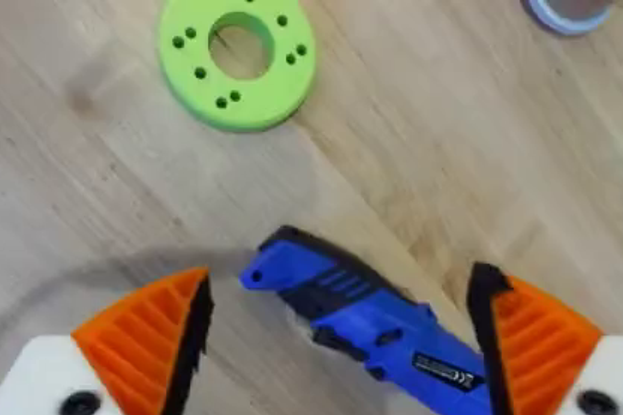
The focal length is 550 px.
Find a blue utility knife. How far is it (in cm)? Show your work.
Pixel: (370, 333)
Edge pixels: (362, 364), (408, 299)
Size in the image = √((408 − 362)² + (364 − 299)²) = 80 px
Actual size ≈ 4.3 cm
Depth = focal length × actual size ÷ size in the image = 550 × 4.3 ÷ 80 = 29.6 cm
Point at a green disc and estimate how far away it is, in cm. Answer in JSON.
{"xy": [235, 62], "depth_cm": 32.1}
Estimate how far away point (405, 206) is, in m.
0.36
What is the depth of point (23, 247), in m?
0.29
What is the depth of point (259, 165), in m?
0.33
